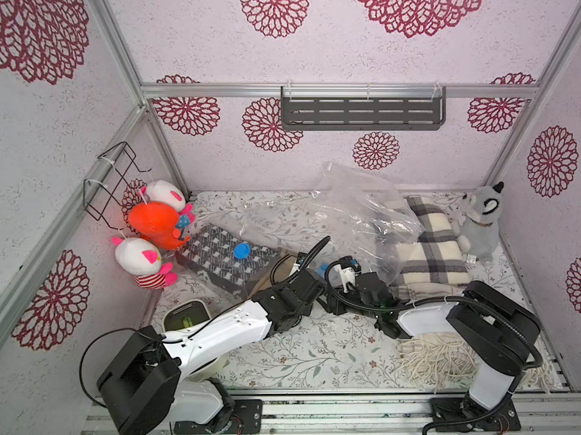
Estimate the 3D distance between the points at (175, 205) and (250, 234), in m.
0.256
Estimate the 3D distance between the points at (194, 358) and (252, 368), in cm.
41.5
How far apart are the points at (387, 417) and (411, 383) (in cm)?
9.9
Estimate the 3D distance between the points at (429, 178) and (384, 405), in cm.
82.3
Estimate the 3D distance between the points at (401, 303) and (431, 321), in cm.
12.8
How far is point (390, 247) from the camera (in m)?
1.039
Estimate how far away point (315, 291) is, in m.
0.659
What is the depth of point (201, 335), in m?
0.483
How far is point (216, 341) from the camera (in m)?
0.490
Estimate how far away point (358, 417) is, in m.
0.766
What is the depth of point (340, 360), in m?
0.843
